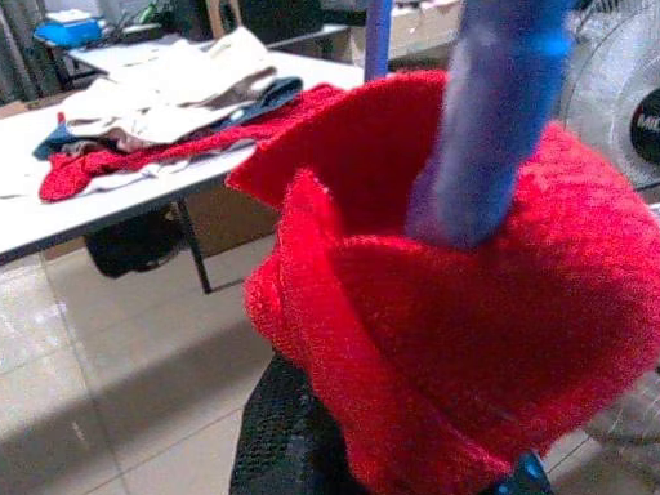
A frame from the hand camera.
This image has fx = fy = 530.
Find the real distance, not the image one, between the surface at (x=133, y=132) and the surface at (x=294, y=441). Answer: around 78.8 cm
What distance separates the surface at (x=289, y=455) from the camera? Answer: around 6.1 cm
camera to the surface at (x=294, y=441) distance pls Answer: around 6.2 cm
Work out how far the surface at (x=130, y=480) is from the camera's viewpoint. Answer: around 107.7 cm
Guess how far the surface at (x=7, y=242) is from the lens. Answer: around 67.6 cm
